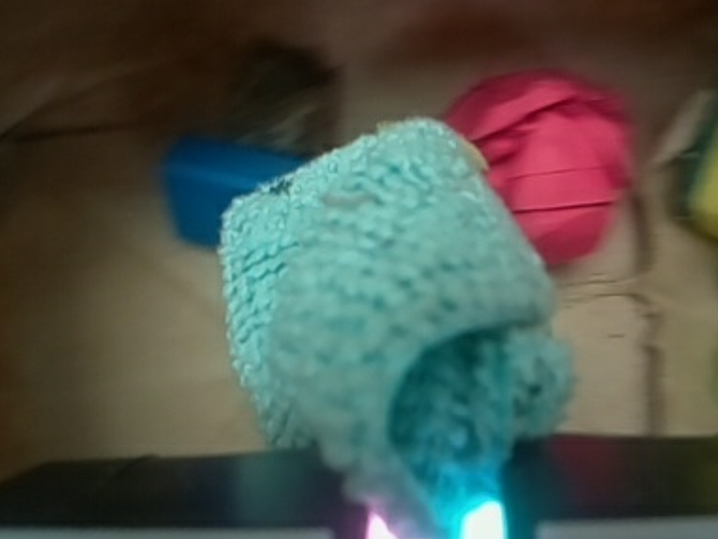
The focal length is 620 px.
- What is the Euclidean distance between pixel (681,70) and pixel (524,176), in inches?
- approximately 2.5 in
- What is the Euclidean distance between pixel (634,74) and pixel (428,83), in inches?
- approximately 2.2 in
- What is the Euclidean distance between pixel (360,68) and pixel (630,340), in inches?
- approximately 4.2 in
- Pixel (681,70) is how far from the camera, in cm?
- approximately 15.5 cm
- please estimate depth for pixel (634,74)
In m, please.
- approximately 0.159 m
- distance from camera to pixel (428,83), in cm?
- approximately 17.1 cm
